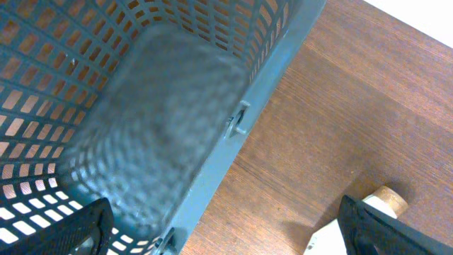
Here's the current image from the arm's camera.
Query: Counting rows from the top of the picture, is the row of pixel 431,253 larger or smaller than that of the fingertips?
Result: larger
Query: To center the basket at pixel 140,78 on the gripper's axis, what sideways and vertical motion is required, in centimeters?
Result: 16.2 cm left and 3.2 cm down
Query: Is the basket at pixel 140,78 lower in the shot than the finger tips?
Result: no
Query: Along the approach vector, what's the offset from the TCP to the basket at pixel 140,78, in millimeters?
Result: 351 mm
